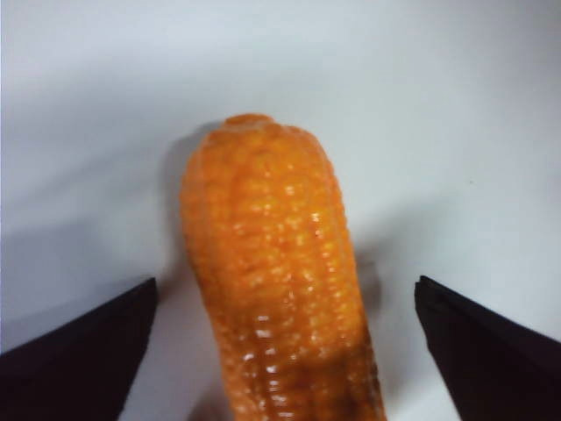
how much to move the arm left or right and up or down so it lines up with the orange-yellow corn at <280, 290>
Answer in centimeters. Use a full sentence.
For a straight-on approach to the orange-yellow corn at <280, 290>, shift the end effector 0.2 centimeters left and 1.6 centimeters up.
